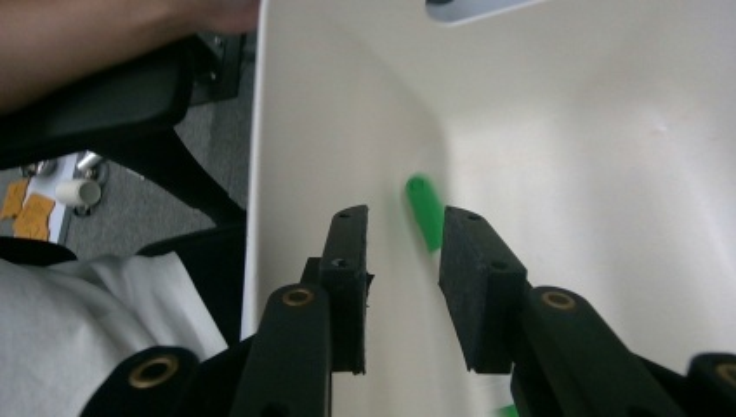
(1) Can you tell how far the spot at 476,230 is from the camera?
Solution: It's about 0.087 metres away.
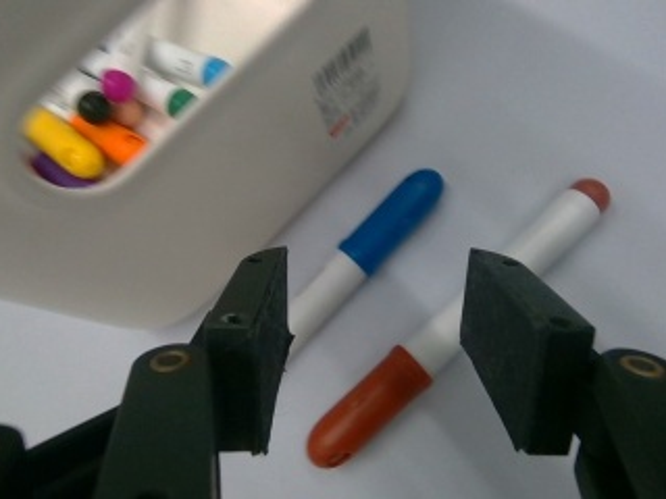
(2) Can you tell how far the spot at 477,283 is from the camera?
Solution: It's about 0.097 metres away.
